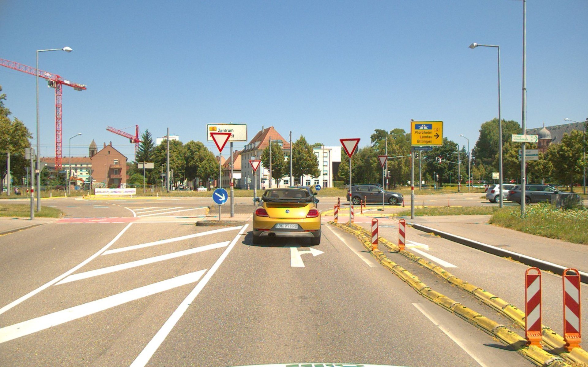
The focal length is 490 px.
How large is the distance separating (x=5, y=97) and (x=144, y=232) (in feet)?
76.8

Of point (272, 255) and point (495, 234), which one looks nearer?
point (272, 255)

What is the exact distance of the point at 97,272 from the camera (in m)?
8.95

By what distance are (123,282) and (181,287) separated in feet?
3.97

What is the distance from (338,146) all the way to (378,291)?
39.9ft

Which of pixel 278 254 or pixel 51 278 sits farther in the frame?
pixel 278 254

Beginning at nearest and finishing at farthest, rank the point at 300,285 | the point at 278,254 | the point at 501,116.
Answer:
the point at 300,285 → the point at 278,254 → the point at 501,116

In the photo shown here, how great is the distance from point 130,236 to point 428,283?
10.5 metres

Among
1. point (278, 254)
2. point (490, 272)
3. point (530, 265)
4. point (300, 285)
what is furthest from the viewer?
point (278, 254)

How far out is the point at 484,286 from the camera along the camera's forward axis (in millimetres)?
7708

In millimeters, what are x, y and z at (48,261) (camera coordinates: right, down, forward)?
(-5363, 1660, 10591)

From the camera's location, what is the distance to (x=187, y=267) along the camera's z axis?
30.0 feet

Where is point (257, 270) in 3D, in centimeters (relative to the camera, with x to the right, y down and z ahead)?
(-75, 156, 893)

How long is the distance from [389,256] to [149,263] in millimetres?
4852

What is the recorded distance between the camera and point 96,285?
7777 millimetres

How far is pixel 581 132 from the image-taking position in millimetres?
22406

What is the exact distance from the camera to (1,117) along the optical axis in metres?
33.7

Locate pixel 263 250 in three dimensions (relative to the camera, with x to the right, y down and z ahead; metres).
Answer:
(-0.84, 1.59, 11.83)

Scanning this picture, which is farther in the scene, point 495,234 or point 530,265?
point 495,234

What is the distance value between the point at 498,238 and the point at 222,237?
7737 millimetres

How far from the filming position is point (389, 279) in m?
8.30

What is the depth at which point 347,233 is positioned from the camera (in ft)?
52.7

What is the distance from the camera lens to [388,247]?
40.7 feet
